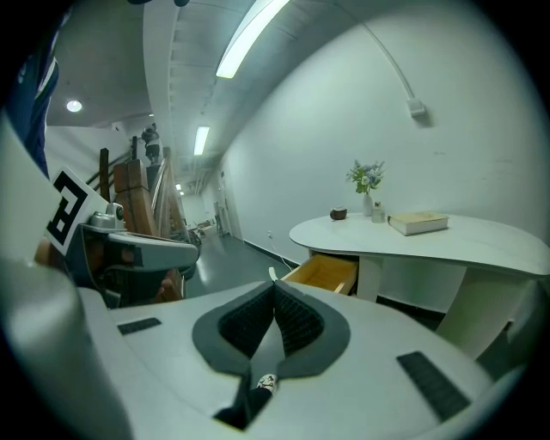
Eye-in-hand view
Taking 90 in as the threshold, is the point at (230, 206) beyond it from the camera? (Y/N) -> Y.
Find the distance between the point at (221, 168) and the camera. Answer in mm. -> 3225 mm.
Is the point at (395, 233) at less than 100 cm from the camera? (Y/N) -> Y.
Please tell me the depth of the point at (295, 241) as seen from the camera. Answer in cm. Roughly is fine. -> 55 cm.
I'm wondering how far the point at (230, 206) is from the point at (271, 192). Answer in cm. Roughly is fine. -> 189 cm.
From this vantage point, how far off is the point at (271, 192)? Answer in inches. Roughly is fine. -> 64 in.
